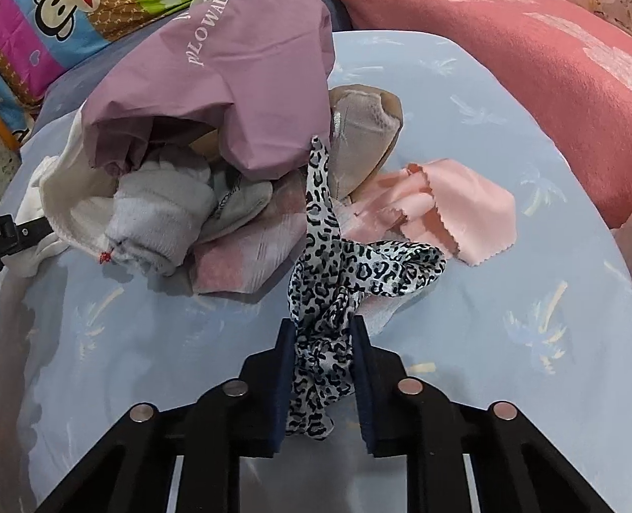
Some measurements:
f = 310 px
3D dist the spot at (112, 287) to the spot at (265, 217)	10.8 centimeters
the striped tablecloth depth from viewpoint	not in view
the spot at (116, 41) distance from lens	56.2 centimeters
